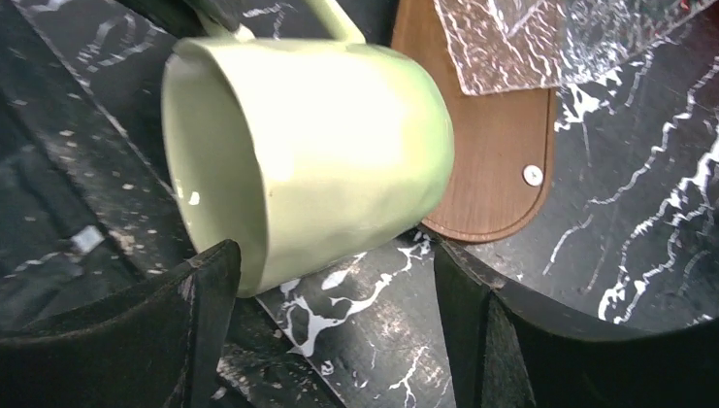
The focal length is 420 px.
Range to the spot at (16,275)?
A. 28.8 centimetres B. 18.2 centimetres
B
checking depth order, the spot at (443,403) or the spot at (266,66) nearer the camera?
A. the spot at (266,66) B. the spot at (443,403)
A
Tell me how far it is between the spot at (533,361) and the spot at (512,164).
A. 28.4 centimetres B. 16.7 centimetres
B
Which is more close to camera, the spot at (546,363) or the spot at (613,71)?
A. the spot at (546,363) B. the spot at (613,71)
A
Is the spot at (512,164) or is the spot at (533,361) the farther one from the camera?
A. the spot at (512,164) B. the spot at (533,361)
A
how far between the spot at (16,275) and the spot at (613,71)
A. 123.4 centimetres B. 67.4 centimetres C. 225.9 centimetres D. 36.8 centimetres
D
